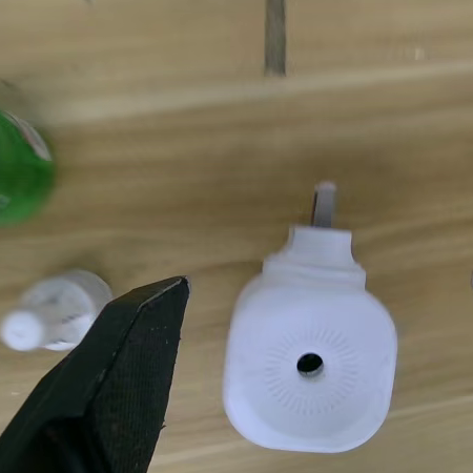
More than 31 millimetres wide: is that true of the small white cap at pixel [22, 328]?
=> no
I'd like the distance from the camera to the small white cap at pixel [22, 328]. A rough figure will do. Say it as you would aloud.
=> one hundred twenty-nine millimetres
